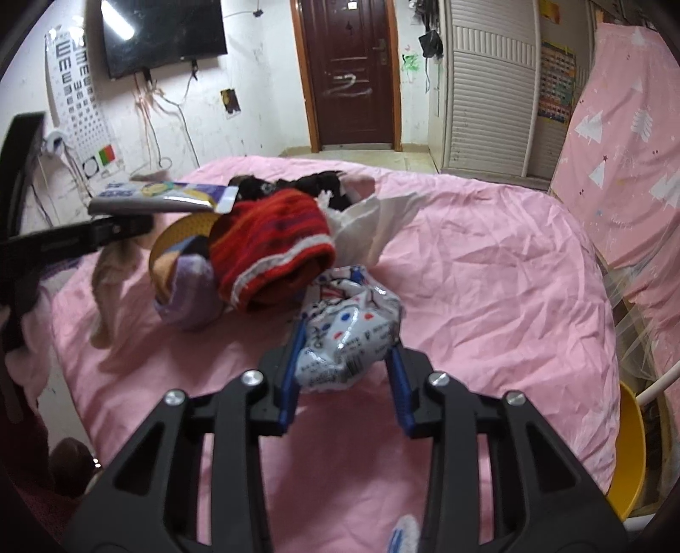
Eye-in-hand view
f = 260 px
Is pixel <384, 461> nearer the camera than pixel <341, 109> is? Yes.
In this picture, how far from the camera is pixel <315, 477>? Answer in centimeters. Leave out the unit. 8.7
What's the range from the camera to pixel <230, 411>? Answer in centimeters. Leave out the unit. 6.1
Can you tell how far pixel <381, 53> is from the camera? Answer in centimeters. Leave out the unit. 173.3
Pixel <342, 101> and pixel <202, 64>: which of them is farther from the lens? pixel <342, 101>
